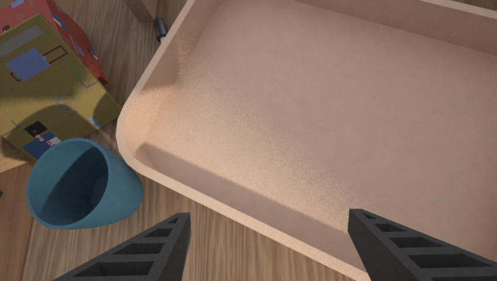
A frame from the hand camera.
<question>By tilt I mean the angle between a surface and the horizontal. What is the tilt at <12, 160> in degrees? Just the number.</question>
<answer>89</answer>
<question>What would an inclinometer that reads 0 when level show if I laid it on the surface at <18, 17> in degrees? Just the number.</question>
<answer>0</answer>
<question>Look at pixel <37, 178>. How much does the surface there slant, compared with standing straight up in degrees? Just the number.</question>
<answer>1</answer>
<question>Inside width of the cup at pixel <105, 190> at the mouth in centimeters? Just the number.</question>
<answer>5.2</answer>
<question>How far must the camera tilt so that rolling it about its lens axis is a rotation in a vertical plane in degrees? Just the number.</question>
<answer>70</answer>
